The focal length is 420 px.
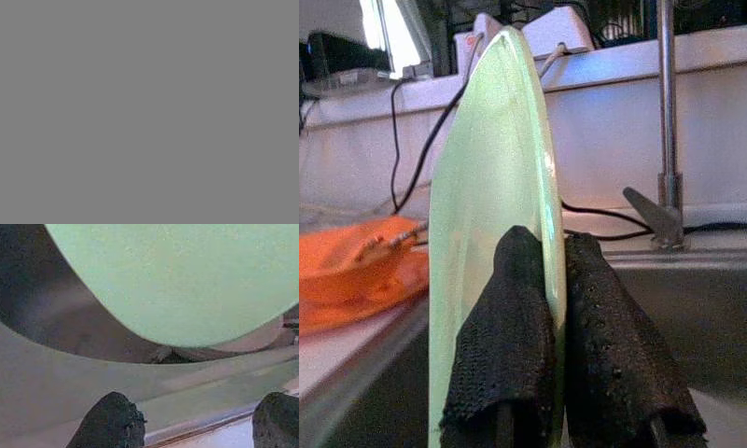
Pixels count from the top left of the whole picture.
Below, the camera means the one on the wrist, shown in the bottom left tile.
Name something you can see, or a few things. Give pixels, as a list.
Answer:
- pale dish [256, 337]

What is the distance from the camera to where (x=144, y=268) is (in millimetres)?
158

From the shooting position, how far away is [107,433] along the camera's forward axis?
7.9 cm

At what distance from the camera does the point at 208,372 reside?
17.2 centimetres

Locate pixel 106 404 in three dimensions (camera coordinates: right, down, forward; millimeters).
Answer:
(-10, 16, 92)

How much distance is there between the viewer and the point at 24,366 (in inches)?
6.92

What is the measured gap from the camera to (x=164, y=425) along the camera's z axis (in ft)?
0.485

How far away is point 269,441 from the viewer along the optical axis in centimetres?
8.7

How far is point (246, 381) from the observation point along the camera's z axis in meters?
0.167

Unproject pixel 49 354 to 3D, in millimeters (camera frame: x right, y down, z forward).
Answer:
(-44, 9, 183)

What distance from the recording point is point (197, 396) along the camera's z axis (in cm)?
16.1
